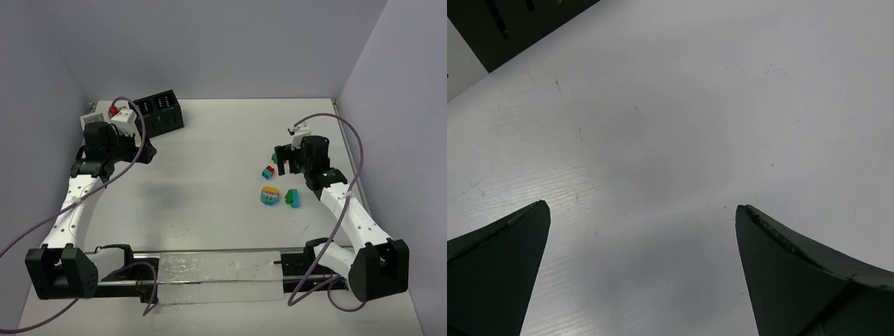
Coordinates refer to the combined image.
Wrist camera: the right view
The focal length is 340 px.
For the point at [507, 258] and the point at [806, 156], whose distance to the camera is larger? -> The point at [806, 156].
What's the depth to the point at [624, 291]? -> 13.0 in.
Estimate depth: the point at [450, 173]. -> 12.3 in.
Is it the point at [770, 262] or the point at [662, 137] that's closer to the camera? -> The point at [770, 262].
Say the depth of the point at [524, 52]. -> 13.6 in.
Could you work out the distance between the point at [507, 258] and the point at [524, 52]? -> 11.7 in.
